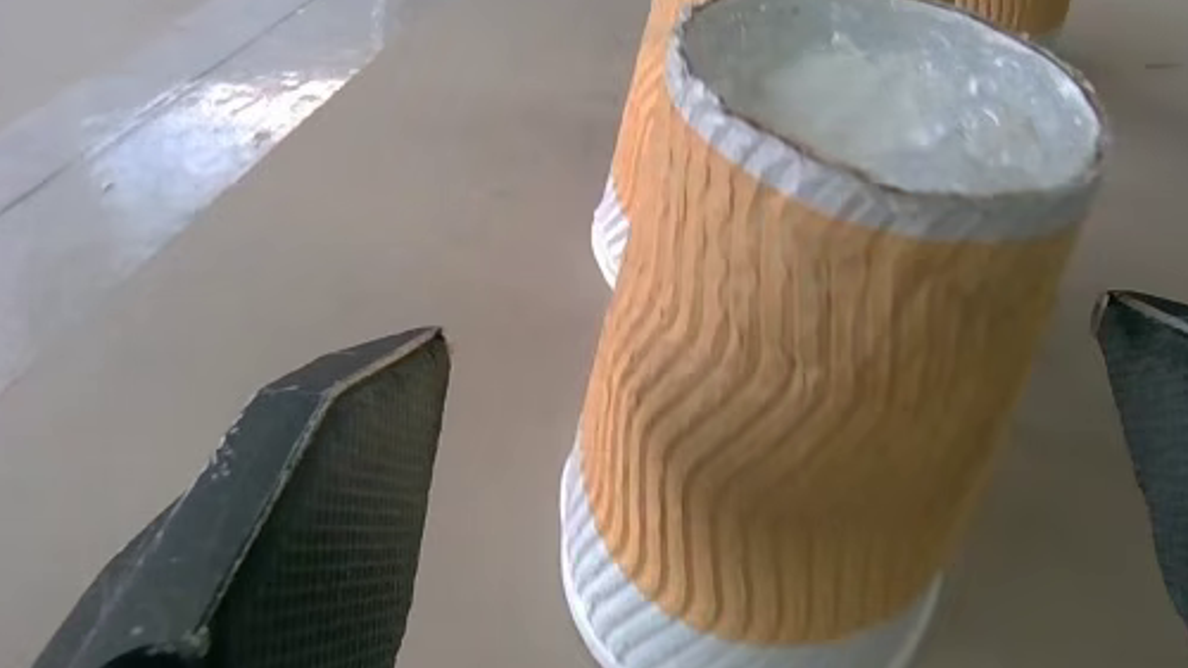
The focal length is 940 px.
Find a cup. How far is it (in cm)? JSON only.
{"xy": [866, 188], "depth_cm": 8.9}
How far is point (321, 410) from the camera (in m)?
0.071
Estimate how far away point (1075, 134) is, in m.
0.102
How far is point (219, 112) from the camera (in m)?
0.227
